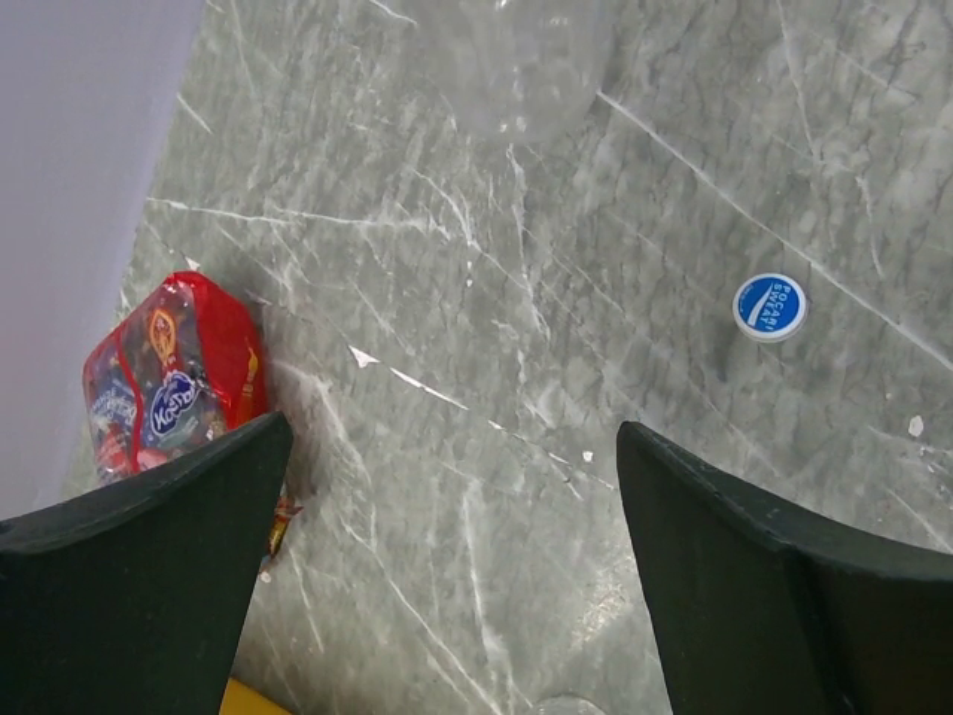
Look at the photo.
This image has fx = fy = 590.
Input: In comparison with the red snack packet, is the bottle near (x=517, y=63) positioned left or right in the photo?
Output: right
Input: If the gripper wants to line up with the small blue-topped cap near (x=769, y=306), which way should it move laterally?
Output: right
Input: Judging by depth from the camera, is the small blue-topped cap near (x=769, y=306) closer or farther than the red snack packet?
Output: closer
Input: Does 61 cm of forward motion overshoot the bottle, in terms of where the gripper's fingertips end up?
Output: yes
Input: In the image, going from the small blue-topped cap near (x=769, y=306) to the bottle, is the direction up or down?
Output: up
